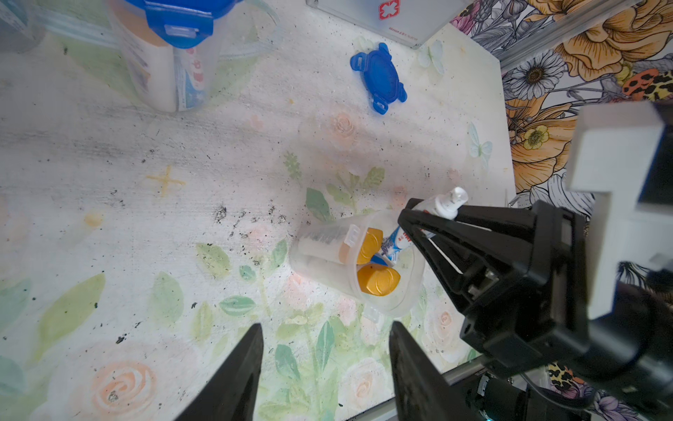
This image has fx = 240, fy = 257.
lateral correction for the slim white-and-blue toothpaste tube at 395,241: right: 58 millimeters
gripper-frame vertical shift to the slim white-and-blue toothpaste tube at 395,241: down: 33 millimeters
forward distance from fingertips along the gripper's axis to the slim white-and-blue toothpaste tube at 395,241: 110 millimeters
